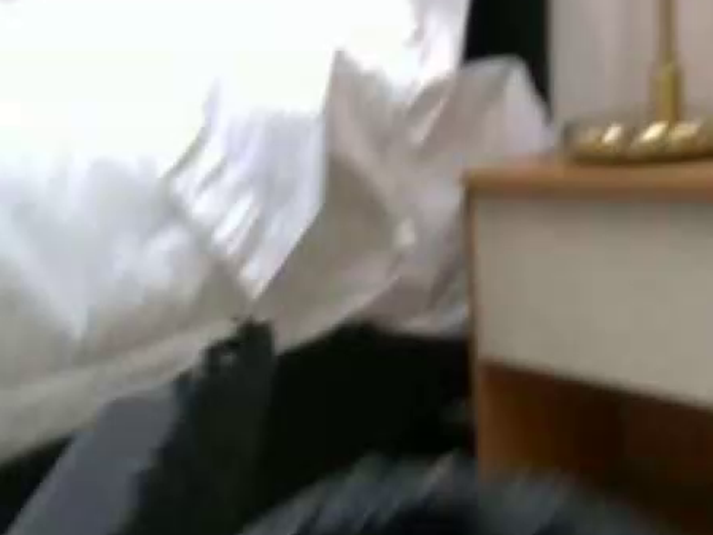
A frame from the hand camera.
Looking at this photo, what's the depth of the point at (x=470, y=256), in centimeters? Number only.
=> 90.8
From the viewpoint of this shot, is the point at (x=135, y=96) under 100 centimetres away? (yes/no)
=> Yes
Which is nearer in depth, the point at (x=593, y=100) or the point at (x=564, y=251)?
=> point at (x=564, y=251)
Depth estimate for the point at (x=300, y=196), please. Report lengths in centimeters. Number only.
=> 70.1
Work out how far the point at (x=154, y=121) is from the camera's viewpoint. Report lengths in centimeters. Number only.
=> 71.1
